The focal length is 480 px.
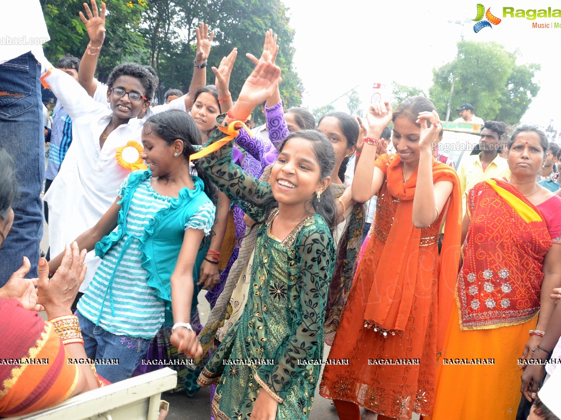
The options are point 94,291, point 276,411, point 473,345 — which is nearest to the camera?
point 276,411

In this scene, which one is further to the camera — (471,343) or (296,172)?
(471,343)

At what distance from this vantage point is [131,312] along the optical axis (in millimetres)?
2299

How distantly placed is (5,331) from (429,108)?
88.5 inches

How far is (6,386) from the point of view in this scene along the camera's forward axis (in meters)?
1.16

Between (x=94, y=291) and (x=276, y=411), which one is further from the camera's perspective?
(x=94, y=291)

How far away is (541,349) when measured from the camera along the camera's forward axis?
8.25 ft

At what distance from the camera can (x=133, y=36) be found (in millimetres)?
12737

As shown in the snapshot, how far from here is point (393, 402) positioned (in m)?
2.70

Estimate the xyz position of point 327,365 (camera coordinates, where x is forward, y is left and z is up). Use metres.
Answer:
(2.82, -0.28, -0.91)

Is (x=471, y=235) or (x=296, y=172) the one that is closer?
(x=296, y=172)

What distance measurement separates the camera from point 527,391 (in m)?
2.63

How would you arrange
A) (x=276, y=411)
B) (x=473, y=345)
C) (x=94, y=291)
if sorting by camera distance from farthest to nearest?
(x=473, y=345) > (x=94, y=291) > (x=276, y=411)

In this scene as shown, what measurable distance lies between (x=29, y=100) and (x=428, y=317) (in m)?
2.32

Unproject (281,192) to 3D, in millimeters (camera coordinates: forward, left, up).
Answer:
(2146, -2, 77)

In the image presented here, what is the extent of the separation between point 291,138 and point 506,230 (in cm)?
144

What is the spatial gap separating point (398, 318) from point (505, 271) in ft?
2.33

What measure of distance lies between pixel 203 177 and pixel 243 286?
703 millimetres

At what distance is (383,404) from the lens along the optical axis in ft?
8.91

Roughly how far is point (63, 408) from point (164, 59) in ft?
62.7

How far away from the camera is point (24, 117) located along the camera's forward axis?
2153 mm

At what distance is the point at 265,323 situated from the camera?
2104 millimetres

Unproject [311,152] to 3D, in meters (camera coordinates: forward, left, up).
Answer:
(2.21, -0.14, 0.26)
